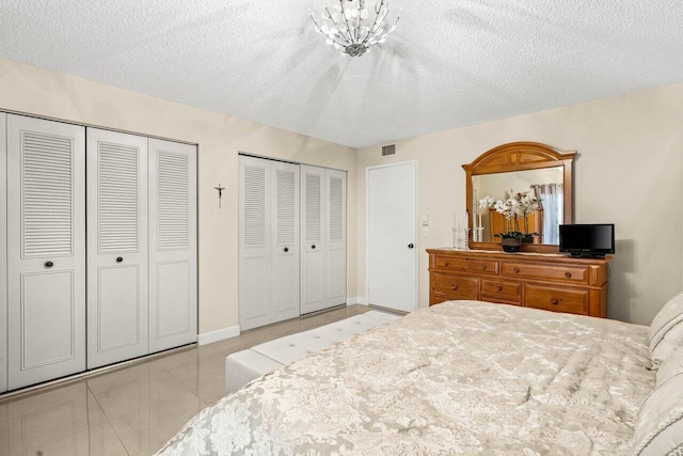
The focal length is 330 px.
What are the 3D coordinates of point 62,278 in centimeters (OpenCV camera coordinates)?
(-231, 42, 277)

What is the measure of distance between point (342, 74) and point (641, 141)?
282cm

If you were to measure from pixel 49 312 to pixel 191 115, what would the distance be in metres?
2.18

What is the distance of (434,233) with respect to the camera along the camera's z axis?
178 inches

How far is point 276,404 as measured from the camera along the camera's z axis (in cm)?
109

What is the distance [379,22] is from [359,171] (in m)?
3.60

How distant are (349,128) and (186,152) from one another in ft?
6.43

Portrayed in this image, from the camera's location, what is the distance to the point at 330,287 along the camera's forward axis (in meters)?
5.07

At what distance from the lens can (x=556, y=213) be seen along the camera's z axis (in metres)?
3.52

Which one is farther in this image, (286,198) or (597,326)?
(286,198)

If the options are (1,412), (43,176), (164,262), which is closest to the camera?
(1,412)

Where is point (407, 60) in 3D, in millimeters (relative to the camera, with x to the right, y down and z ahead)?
(501, -1280, 2553)

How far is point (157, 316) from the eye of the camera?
131 inches

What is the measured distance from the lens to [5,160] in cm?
251

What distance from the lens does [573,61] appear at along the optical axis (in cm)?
254

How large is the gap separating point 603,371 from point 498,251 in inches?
103

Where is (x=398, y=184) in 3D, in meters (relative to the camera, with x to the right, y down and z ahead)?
(0.84, -0.64, 4.90)

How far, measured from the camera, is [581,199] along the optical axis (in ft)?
11.2

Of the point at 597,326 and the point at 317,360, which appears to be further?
the point at 597,326

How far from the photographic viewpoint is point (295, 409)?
41.5 inches

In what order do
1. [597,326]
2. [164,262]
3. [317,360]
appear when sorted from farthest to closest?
[164,262] > [597,326] > [317,360]

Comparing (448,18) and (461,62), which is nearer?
(448,18)

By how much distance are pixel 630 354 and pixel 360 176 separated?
169 inches
